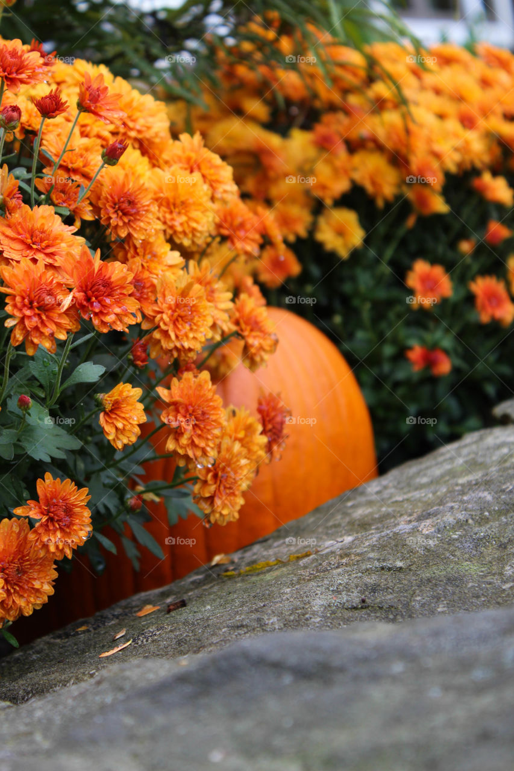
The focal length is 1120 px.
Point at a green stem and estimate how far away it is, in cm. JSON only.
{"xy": [35, 160], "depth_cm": 59.3}
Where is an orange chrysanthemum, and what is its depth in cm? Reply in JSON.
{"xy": [193, 418], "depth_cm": 62.5}
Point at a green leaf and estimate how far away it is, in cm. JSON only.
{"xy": [46, 435], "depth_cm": 59.5}
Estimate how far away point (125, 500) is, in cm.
66.8
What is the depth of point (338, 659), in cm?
43.7
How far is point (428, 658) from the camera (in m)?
0.43
